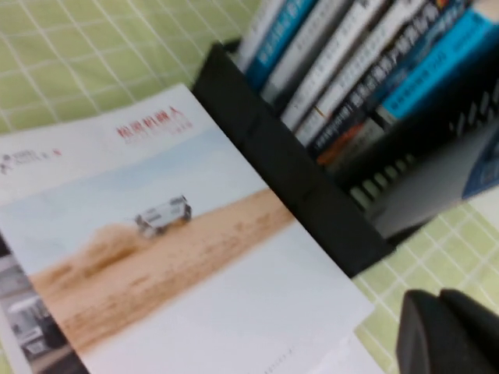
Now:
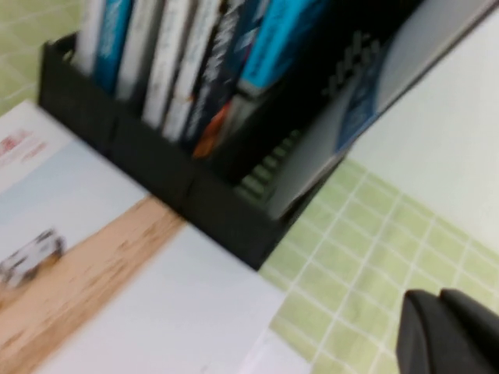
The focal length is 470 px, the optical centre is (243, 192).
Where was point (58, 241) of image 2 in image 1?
[188, 208]
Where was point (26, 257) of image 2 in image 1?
[160, 215]
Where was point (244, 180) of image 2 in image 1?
[352, 191]
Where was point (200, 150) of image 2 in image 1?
[322, 157]
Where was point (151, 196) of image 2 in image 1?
[269, 190]
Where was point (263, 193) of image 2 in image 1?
[368, 208]
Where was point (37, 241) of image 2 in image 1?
[170, 204]
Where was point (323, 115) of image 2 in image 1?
[450, 150]
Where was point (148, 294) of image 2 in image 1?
[251, 277]
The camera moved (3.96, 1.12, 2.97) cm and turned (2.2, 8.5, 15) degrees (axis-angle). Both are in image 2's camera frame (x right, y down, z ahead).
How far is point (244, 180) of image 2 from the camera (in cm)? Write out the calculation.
Match in image 1: (352, 191)
Lens distortion: small
Without the rotation = (352, 191) rotated by (-2.2, -8.5, -15) degrees = (280, 190)
Shift in x = 280 − 244 = 36 px
Pixels from centre = 280 − 243 = 37 px
Depth = (focal length × move right − pixels from centre × move ahead) / shift = (470 × 3.96 − 37 × 2.97) / 36 = (1861.2 − 109.89) / 36 = 1751.31 / 36 = 48.6 cm
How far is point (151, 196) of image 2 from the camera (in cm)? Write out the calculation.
Match in image 1: (269, 190)
Lens distortion: small
Without the rotation = (269, 190) rotated by (-2.2, -8.5, -15) degrees = (201, 210)
Shift in x = 201 − 151 = 50 px
Pixels from centre = 201 − 243 = -42 px
Depth = (focal length × move right − pixels from centre × move ahead) / shift = (470 × 3.96 − (-42) × 2.97) / 50 = (1861.2 − (-124.74)) / 50 = 1985.94 / 50 = 39.7 cm
